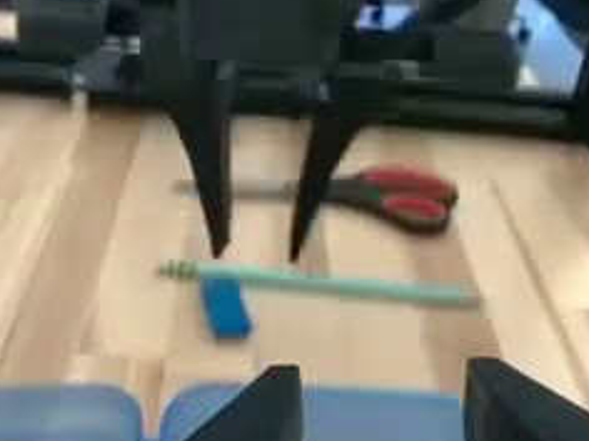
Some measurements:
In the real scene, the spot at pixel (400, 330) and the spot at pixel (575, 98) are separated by 32.9cm, point to point.
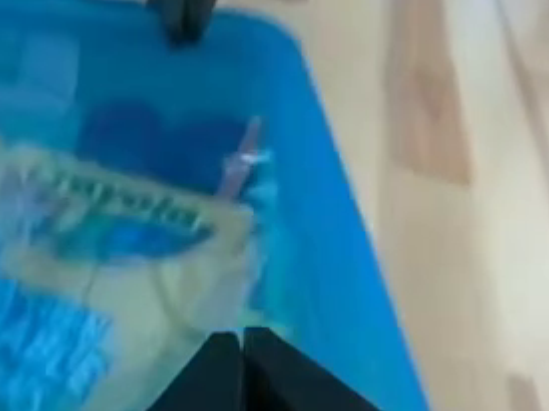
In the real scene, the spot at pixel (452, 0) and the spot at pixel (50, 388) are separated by 40.3cm, point to point.
